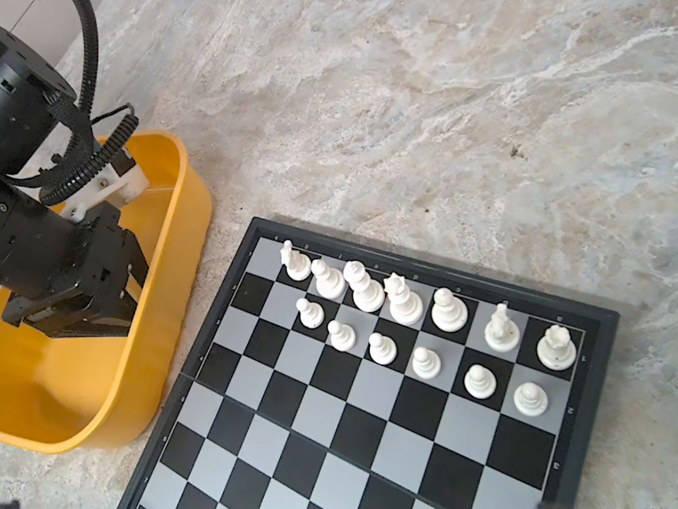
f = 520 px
the point at (35, 387) depth value (millimetres): 426
sensor-to-point at (96, 493) distance (millimetres): 374
depth reading for the point at (374, 1) (millimetres): 496
